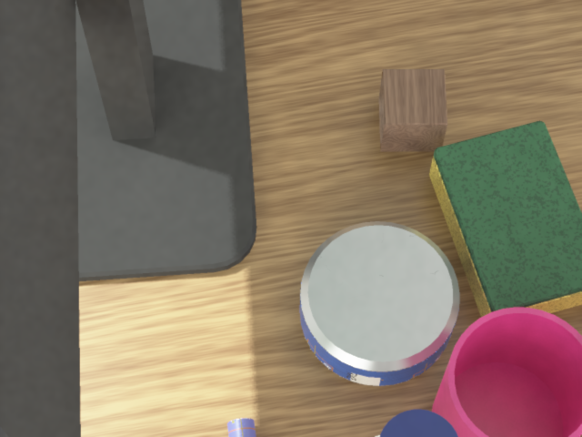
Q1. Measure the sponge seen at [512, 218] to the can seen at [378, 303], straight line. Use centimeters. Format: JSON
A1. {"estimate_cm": 9.0}

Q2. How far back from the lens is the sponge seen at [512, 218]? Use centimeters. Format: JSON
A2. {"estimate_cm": 73.3}

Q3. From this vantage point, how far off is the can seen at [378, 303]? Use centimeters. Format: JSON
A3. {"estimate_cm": 71.0}

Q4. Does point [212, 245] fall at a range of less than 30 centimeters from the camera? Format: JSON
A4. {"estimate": false}

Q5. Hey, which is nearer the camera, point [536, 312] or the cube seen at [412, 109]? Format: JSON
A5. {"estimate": "point [536, 312]"}

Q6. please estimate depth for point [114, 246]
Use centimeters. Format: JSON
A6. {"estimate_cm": 75.0}

